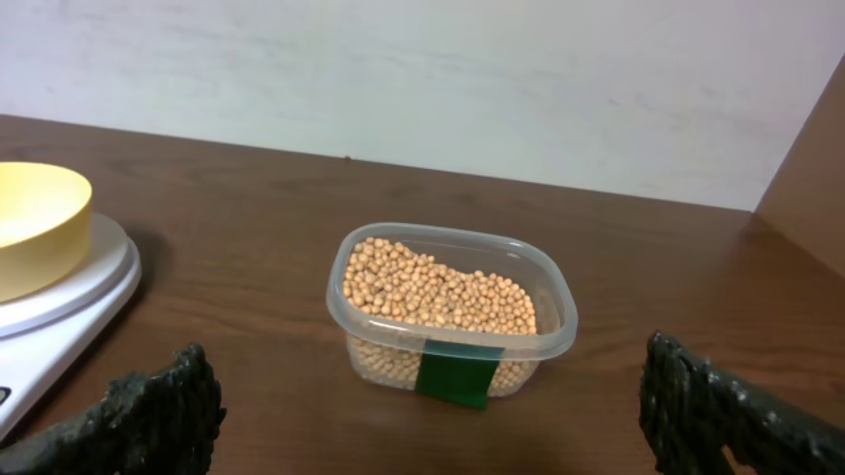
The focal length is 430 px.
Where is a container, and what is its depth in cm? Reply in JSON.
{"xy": [388, 343], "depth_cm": 24.0}
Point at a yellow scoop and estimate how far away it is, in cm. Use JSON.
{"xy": [45, 191], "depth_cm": 30.5}
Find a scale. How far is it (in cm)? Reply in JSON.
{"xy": [54, 318], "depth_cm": 26.4}
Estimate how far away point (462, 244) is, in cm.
33.0
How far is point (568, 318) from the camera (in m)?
0.26
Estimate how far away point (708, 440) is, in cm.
6.7
